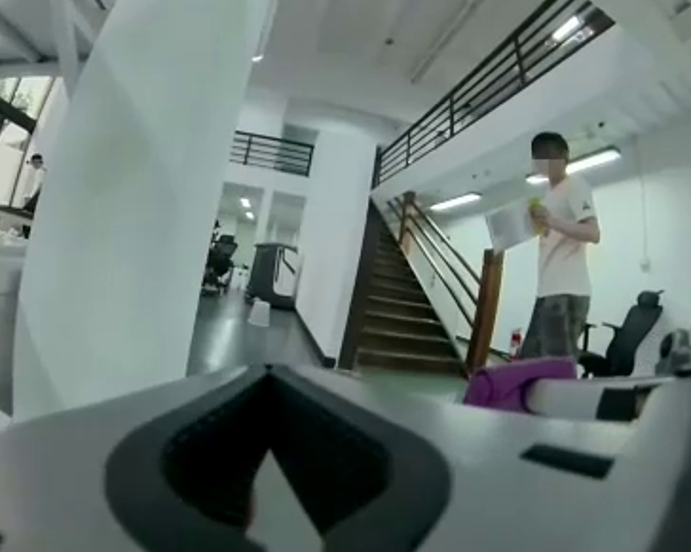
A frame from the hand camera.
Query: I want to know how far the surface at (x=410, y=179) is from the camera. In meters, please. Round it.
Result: 4.46
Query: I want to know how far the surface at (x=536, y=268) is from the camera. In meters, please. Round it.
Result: 3.50
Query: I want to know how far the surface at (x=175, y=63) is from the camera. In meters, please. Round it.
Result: 0.28
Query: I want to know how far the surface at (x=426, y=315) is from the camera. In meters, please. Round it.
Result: 3.33
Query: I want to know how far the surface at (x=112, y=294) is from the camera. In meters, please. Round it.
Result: 0.28
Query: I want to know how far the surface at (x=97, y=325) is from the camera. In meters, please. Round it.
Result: 0.27
